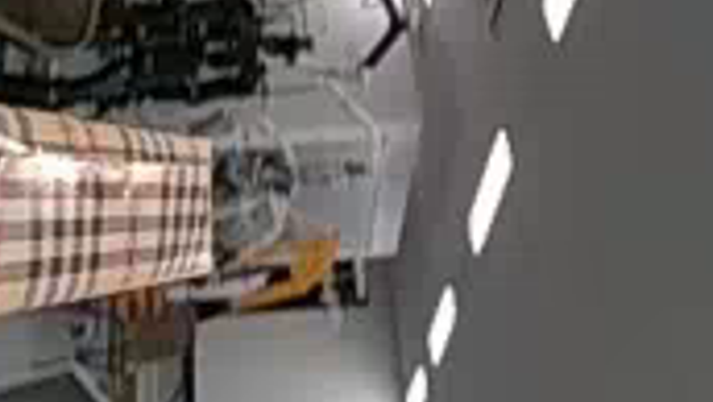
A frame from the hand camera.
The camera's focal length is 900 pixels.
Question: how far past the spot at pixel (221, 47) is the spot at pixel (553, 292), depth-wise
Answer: 1.31 meters

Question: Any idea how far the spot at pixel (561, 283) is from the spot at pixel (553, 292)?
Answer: 0.12 meters

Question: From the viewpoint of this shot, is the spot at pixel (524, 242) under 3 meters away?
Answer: no

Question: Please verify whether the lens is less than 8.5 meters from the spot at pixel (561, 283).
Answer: yes

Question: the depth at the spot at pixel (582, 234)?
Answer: 4.15 meters

